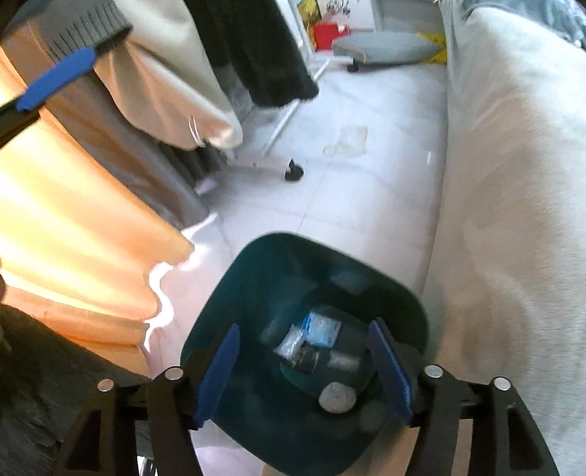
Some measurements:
Query: For this image, determine the depth of the bin seen at column 242, row 284. Give it in centimetres.
Result: 29.5 cm
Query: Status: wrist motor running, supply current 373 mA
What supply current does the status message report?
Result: 373 mA
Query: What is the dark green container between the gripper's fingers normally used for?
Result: Holding trash
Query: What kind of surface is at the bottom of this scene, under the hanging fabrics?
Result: A light tiled floor
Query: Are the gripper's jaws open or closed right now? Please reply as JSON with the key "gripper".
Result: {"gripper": "open"}
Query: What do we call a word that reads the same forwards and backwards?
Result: A word that reads the same in both directions is called a palindrome.
